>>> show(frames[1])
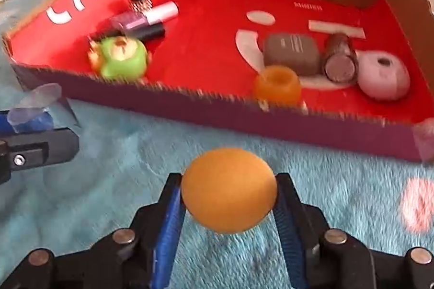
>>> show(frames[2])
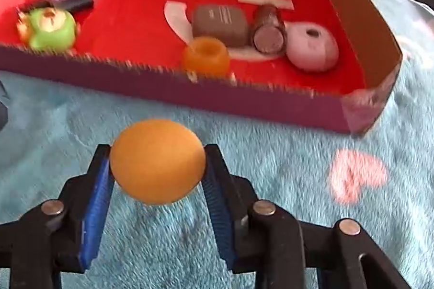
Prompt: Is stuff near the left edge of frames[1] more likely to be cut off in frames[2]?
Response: yes

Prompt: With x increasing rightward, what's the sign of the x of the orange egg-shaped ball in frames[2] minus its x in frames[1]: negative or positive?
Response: negative

